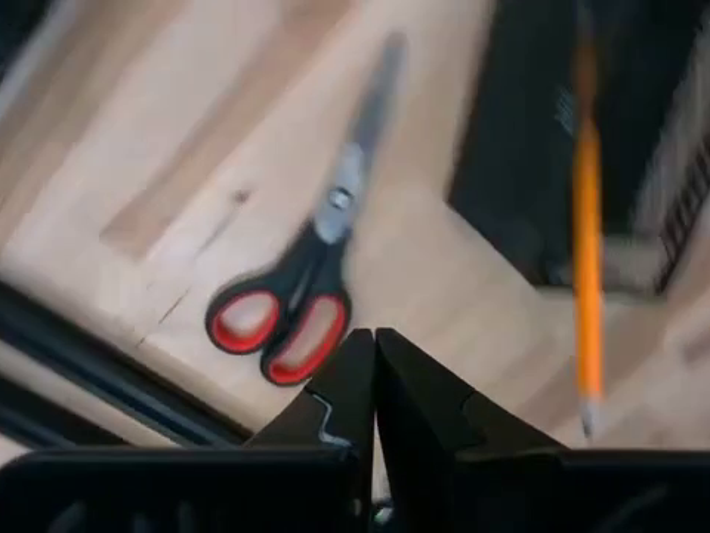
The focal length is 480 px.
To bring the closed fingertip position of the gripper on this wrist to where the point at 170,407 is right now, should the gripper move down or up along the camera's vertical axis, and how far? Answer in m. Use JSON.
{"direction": "down", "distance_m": 0.060}

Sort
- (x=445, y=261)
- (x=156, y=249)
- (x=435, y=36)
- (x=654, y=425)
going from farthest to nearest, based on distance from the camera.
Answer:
(x=654, y=425)
(x=445, y=261)
(x=156, y=249)
(x=435, y=36)

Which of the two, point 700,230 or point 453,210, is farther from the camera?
point 700,230

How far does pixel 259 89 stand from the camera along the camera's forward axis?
8.58 inches

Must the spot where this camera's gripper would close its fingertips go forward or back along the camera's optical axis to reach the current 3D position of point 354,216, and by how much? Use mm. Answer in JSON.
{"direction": "forward", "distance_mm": 139}

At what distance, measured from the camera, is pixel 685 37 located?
0.166 m

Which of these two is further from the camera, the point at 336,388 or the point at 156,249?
the point at 156,249

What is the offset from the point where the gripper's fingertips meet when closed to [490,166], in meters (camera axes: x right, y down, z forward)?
(0.057, -0.067, 0.119)

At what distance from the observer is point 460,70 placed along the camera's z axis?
226mm

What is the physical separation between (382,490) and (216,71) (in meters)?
0.271

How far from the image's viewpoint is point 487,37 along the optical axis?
0.222 m

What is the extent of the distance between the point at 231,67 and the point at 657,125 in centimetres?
17.1

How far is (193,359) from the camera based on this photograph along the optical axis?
0.891 ft

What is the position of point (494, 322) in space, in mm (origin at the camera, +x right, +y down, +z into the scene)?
(83, 33, 288)

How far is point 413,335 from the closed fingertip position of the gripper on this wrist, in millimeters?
178

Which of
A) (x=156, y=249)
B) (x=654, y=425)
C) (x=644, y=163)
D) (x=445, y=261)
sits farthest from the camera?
(x=654, y=425)

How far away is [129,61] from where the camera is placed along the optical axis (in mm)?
206

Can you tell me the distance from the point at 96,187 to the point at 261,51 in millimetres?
101

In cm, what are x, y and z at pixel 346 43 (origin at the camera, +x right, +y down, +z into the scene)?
(-0.4, -10.0, 21.5)

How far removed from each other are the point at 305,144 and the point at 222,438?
177 mm

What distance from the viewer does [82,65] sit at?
203 millimetres

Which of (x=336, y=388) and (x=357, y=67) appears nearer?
(x=336, y=388)

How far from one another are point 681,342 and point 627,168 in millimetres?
195

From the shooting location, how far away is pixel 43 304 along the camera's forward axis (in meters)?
0.245

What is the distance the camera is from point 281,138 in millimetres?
228

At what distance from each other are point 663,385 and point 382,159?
252 millimetres

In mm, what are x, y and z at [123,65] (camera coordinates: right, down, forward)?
(-101, -88, 206)
